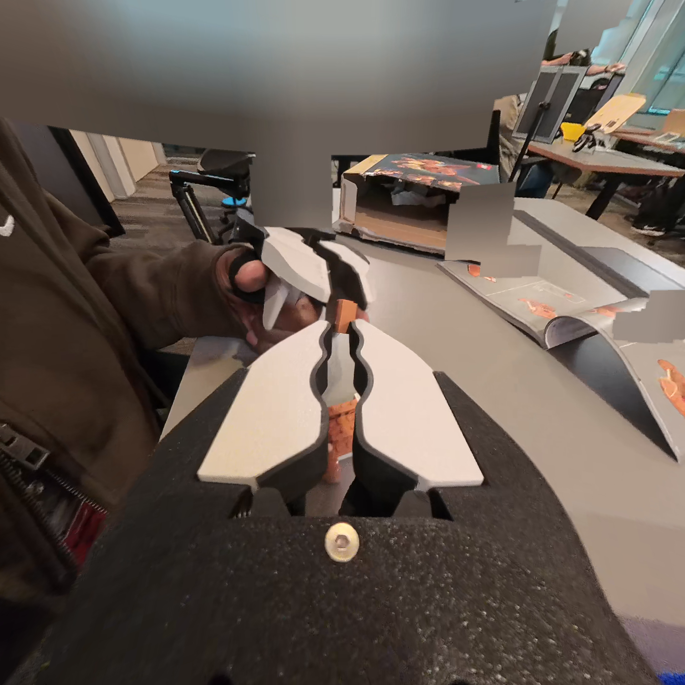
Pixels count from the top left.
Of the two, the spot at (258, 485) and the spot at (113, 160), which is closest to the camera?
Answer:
spot at (258, 485)
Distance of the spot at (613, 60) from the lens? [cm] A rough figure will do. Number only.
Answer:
455
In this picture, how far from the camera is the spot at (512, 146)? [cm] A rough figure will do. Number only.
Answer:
186
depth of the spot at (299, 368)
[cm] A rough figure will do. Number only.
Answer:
10
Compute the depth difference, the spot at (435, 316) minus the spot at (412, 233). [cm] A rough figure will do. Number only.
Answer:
-17
